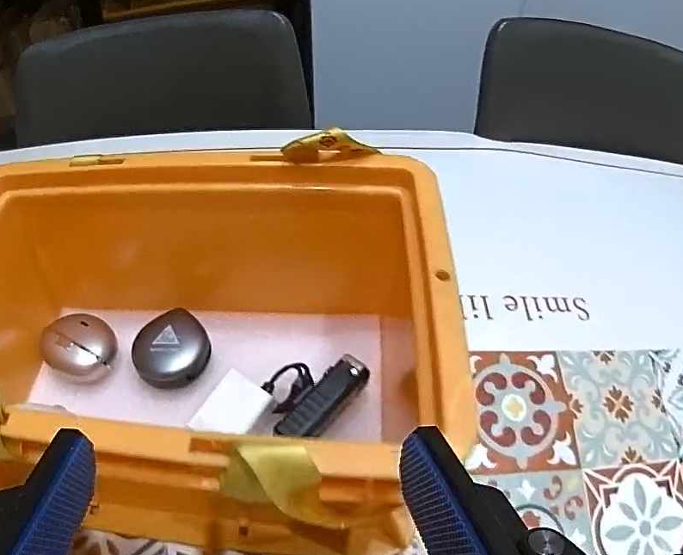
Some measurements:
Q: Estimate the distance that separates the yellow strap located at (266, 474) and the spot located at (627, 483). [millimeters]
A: 291 mm
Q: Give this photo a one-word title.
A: Gadgets
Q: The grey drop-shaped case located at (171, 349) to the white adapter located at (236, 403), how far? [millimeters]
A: 66 mm
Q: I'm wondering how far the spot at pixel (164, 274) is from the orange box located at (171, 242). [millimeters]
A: 34 mm
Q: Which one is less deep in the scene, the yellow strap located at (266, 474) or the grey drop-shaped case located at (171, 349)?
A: the yellow strap
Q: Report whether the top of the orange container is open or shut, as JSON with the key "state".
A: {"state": "open"}
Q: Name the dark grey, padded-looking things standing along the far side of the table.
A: Chair backs
